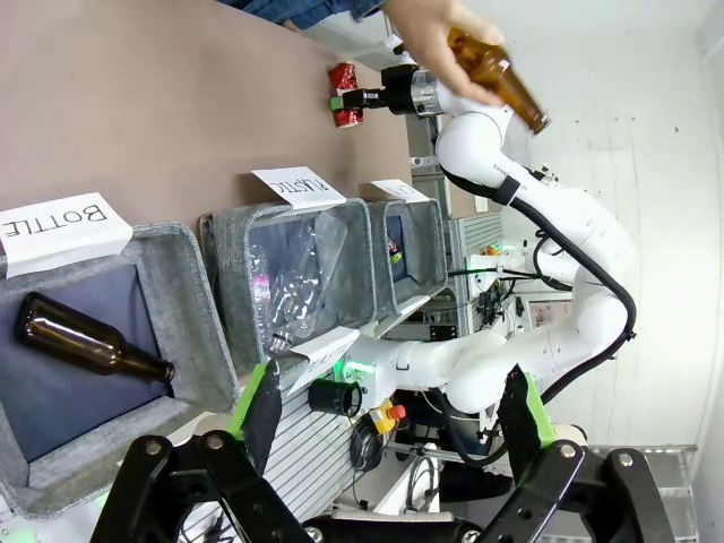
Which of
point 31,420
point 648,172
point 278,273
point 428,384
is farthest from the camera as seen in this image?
point 648,172

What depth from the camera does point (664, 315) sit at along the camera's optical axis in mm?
2687

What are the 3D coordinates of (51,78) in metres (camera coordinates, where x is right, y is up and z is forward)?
(-0.346, 0.221, 0.323)

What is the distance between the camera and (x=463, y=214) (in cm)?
203.6

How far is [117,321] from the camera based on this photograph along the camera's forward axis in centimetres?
41.1

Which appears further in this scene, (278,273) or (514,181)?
(278,273)

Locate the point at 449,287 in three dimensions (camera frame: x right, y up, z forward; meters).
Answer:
(0.448, -0.054, 2.071)

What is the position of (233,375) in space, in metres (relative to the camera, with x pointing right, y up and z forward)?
(-0.144, -0.109, 0.435)

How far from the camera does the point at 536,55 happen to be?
278.8 cm

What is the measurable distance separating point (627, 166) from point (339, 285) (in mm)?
2970

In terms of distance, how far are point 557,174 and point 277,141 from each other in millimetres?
2968

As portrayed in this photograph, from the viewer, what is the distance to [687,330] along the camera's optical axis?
2.589m

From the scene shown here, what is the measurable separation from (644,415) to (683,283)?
48.45 inches

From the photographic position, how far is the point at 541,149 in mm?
3011

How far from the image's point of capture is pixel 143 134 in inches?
17.31

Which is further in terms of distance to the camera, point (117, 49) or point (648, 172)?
point (648, 172)

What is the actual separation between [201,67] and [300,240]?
32.7 cm

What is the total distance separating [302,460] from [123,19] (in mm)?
938

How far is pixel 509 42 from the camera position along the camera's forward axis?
284.8 centimetres

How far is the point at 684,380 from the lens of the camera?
2646 mm

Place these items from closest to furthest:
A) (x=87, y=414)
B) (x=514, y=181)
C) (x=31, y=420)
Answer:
(x=31, y=420), (x=87, y=414), (x=514, y=181)

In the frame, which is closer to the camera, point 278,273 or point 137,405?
point 137,405

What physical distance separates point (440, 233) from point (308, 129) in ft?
1.414
